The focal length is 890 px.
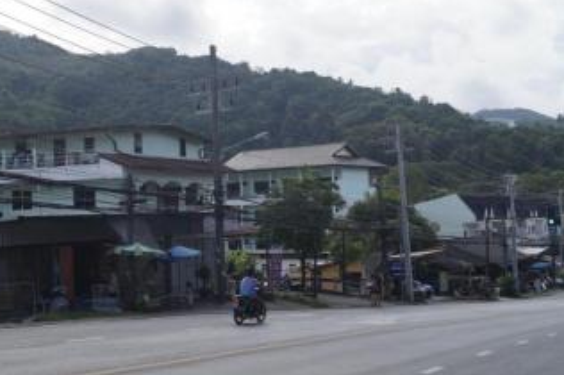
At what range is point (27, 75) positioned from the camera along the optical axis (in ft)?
191

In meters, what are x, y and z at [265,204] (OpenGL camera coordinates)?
(-0.97, -0.96, -50.18)

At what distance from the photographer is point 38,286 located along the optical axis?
35.8m

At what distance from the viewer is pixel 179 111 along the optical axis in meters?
54.5

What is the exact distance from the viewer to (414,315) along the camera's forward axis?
36.1 m

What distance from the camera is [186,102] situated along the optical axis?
5384 cm

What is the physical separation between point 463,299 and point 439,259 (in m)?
5.58

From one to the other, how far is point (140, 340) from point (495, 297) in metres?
51.3

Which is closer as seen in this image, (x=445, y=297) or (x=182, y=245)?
(x=182, y=245)

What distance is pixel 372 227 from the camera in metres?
56.2

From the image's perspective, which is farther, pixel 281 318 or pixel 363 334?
pixel 281 318

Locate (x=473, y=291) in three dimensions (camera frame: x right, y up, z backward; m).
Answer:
(14.77, -8.05, -68.93)

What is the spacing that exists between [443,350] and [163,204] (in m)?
32.3

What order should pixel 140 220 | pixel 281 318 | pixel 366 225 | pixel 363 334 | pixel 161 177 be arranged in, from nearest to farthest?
1. pixel 363 334
2. pixel 281 318
3. pixel 140 220
4. pixel 161 177
5. pixel 366 225

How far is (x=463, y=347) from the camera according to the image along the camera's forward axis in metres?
20.4

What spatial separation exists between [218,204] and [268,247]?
1149 centimetres

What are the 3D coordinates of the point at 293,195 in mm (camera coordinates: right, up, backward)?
(630, -442, -48835)

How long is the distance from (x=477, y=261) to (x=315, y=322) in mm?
47433

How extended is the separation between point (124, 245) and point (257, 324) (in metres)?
12.4

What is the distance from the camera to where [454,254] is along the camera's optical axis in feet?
239

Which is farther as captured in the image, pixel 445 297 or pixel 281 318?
pixel 445 297

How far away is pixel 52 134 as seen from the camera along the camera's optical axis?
53.0 meters

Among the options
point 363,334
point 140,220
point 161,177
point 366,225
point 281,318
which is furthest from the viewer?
point 366,225
